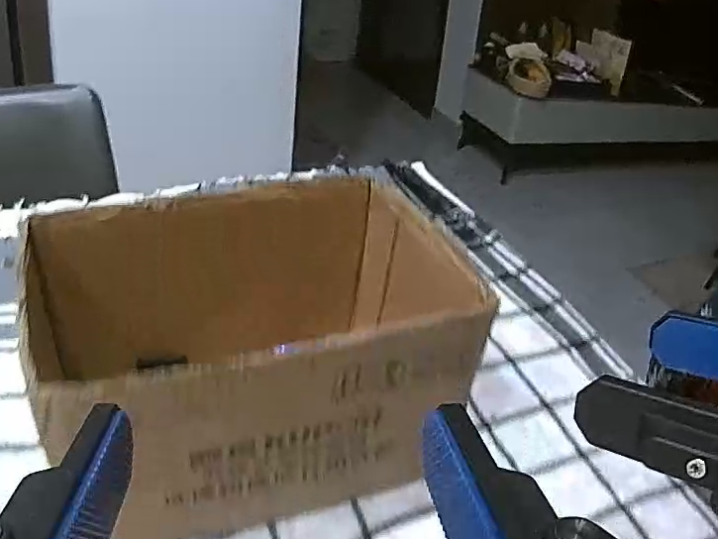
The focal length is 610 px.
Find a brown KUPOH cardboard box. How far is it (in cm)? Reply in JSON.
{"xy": [133, 313], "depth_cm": 39.5}
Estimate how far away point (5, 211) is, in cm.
62.7
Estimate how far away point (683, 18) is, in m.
2.397
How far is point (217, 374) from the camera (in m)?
0.248
